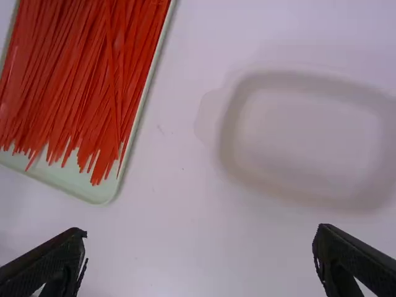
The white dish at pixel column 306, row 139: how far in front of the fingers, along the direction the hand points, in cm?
18.8cm
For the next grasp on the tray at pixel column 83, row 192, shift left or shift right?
left
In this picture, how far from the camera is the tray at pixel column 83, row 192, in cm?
35.0cm
